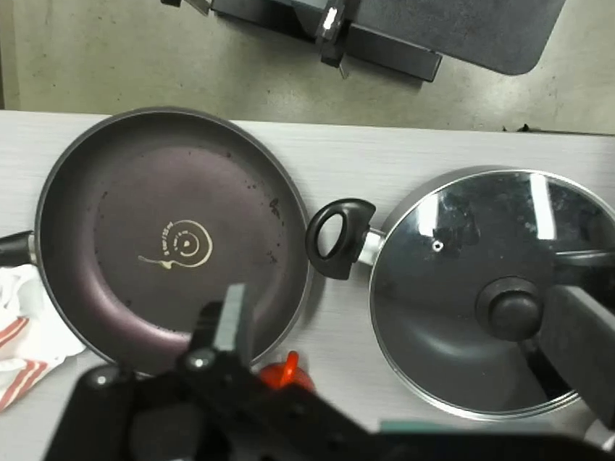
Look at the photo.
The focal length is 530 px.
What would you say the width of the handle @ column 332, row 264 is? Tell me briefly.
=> Roughly 5.9 centimeters.
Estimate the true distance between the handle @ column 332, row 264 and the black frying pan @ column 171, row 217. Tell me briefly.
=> It's about 21.0 centimeters.
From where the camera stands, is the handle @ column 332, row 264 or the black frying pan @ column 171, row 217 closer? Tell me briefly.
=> the handle
